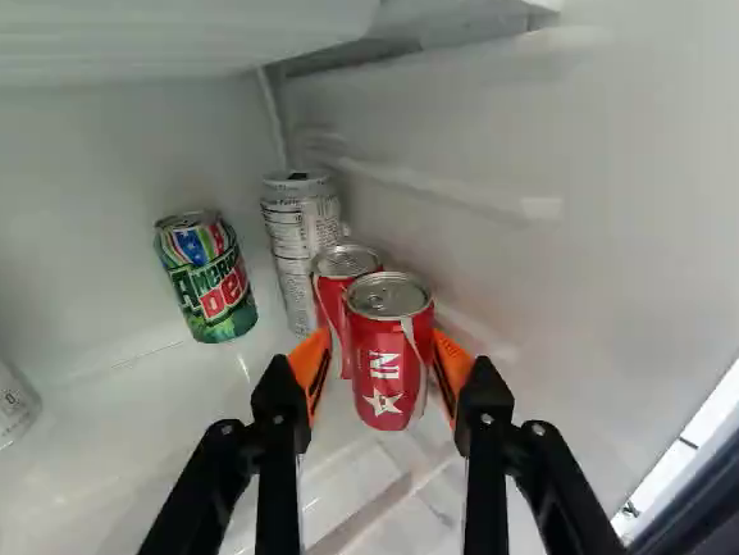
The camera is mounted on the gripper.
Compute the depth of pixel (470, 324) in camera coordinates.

approximately 7.7 inches

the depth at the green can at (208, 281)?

approximately 10.8 inches

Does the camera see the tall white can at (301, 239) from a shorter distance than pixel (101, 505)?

yes

